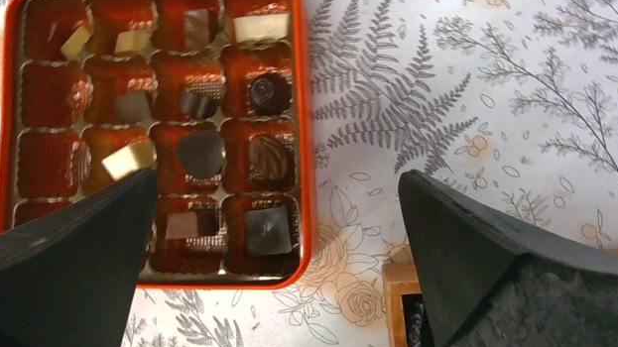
1. From this camera angle, which side of the ridged round chocolate at pixel 271,157 should you search to find the cream-white rectangular chocolate at pixel 131,42: left or right?
Options: right | left
left
2. To tow the ridged round chocolate at pixel 271,157 over to the cream-white rectangular chocolate at pixel 131,42, which way should the robot drag it, right or left?
Options: left | right
left
3. If only the left half of the picture were kept, would the part of the glossy orange box at pixel 63,129 be cropped out?
Options: yes | no
no
